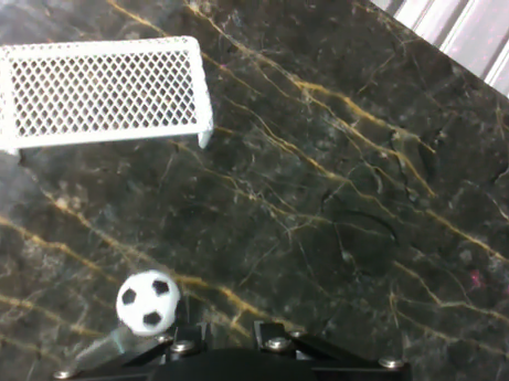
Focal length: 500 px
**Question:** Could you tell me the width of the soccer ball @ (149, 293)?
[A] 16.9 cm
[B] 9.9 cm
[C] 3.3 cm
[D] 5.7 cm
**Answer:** [C] 3.3 cm

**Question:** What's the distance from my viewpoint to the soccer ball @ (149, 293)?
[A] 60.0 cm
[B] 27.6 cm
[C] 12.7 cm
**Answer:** [B] 27.6 cm

